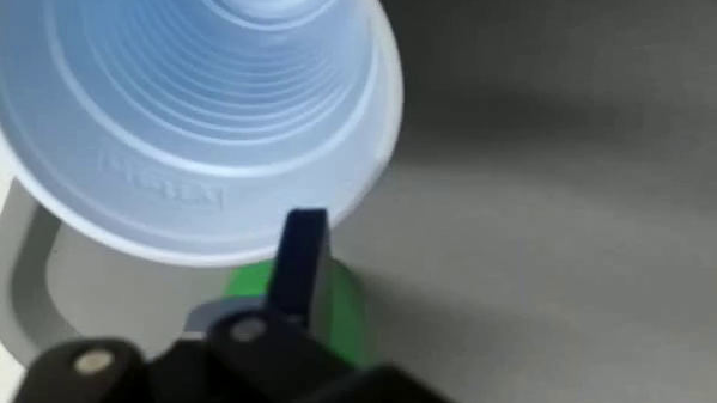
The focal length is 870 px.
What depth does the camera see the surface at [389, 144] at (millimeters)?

195

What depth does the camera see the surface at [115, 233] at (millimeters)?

211

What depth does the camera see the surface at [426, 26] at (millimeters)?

305

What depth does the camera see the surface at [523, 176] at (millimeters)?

338

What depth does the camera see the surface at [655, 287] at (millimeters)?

368

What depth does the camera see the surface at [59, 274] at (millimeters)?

368

